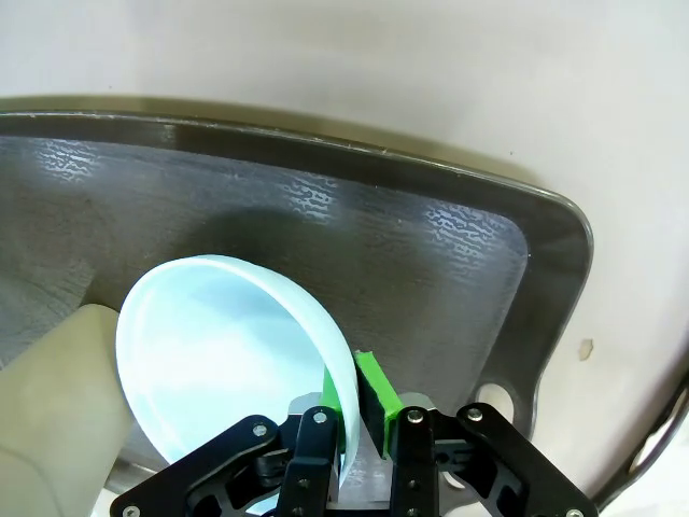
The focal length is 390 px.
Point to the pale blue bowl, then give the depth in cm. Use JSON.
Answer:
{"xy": [215, 346], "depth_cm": 16.9}

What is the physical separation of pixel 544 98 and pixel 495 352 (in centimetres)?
12.3

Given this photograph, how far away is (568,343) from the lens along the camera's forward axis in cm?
18.8

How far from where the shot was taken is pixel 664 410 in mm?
202

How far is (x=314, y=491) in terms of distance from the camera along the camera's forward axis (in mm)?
75

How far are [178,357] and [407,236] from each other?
115mm

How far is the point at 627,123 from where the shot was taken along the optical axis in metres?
0.140

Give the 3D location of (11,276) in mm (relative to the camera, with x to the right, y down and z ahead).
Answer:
(-223, 7, 192)

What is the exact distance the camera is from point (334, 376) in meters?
0.116

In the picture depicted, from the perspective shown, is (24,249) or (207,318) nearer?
(207,318)

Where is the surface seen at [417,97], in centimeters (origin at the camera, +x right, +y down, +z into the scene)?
(2.9, -6.8, 14.6)

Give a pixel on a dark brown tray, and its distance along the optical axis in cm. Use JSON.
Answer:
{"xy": [323, 214], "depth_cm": 16.6}

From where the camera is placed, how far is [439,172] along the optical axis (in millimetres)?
134

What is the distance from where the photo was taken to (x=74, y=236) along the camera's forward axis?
17.8cm

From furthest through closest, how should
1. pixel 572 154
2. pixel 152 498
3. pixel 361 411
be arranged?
pixel 572 154
pixel 361 411
pixel 152 498

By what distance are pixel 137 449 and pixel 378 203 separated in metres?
0.258

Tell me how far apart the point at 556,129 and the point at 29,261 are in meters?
0.296

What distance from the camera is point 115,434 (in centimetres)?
16.2

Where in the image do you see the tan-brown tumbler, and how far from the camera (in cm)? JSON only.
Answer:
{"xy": [43, 409], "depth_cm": 12.6}

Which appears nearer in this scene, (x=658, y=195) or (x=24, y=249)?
(x=658, y=195)
